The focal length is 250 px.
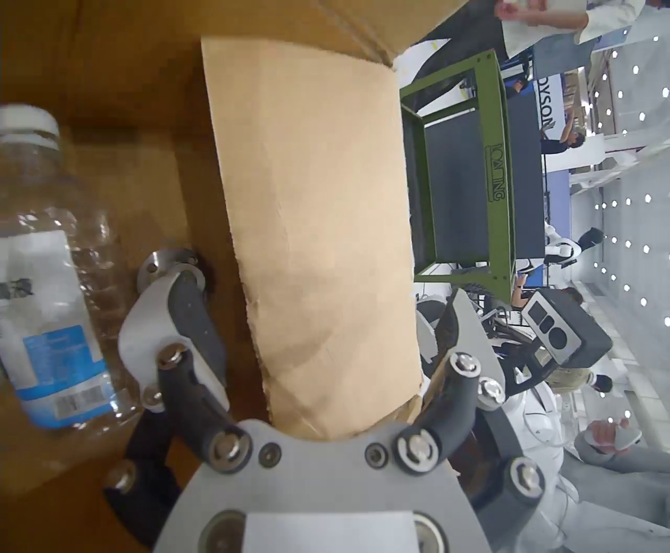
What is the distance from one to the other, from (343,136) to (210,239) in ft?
0.487

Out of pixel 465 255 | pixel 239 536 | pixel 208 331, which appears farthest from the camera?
pixel 465 255

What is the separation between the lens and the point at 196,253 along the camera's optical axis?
0.218 m

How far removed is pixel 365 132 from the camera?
0.146 metres

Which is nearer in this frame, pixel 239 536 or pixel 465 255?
pixel 239 536

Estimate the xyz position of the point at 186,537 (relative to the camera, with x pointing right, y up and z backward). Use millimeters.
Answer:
(-30, -55, -49)

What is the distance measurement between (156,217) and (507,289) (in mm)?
896

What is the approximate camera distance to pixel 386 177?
156 millimetres

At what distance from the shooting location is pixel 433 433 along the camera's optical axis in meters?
0.064

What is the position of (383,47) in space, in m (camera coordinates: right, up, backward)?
(0.034, 0.139, -0.142)

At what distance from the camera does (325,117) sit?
0.442 feet

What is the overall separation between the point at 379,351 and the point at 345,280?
56 mm

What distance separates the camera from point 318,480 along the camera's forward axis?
0.056m

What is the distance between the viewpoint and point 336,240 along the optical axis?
0.477 ft

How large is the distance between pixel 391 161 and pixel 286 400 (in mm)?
160

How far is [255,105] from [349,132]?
0.175ft

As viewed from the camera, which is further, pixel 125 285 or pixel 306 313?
pixel 125 285

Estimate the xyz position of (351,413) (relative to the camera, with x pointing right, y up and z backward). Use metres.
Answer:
(0.016, -0.086, -0.160)

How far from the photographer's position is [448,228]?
1228mm

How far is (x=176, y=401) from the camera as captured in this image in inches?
2.67

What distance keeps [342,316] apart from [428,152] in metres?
1.412

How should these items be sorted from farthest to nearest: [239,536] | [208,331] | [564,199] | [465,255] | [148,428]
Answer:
1. [564,199]
2. [465,255]
3. [208,331]
4. [148,428]
5. [239,536]
